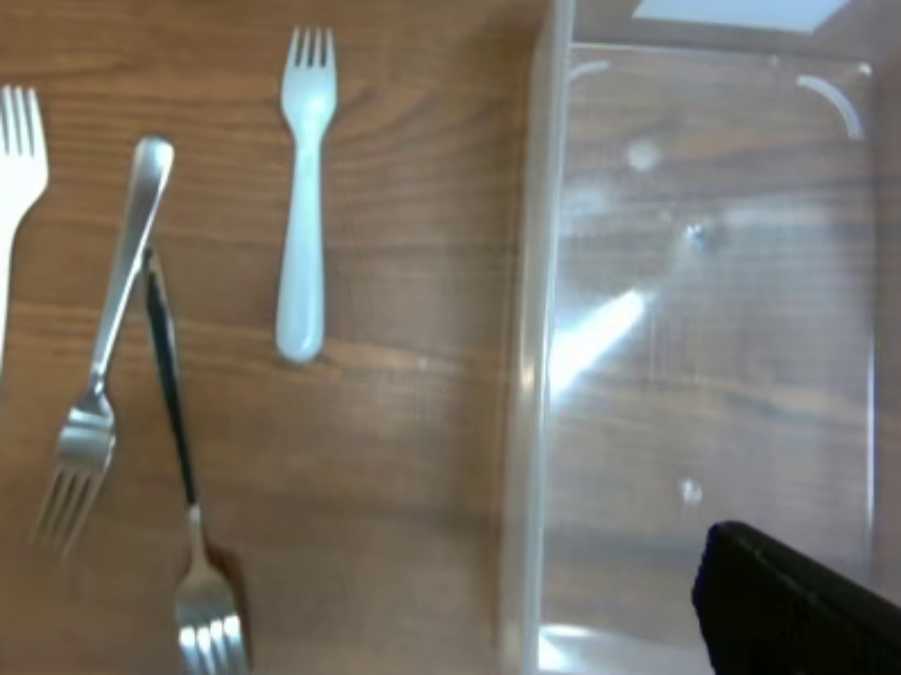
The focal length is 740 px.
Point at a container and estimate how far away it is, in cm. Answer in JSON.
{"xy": [786, 372], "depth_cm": 33.2}
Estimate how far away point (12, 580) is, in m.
0.330
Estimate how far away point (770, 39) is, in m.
0.339
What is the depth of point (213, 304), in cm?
34.2
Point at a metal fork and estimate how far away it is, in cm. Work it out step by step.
Position in the image: (87, 433)
Endpoints: (58, 548), (166, 140)
Size in the image = sqrt((166 - 58)^2 + (548 - 140)^2) = 422 px
Physical size: about 19.4 cm
Depth = focal length * physical size / size in the image = 740 * 19.4 / 422 = 34.0 cm
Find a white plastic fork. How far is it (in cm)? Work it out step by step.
Position in the image: (309, 78)
Endpoints: (303, 361), (310, 30)
Size in the image = sqrt((310 - 303)^2 + (361 - 30)^2) = 331 px
Physical size: about 15.9 cm
Depth = focal length * physical size / size in the image = 740 * 15.9 / 331 = 35.5 cm
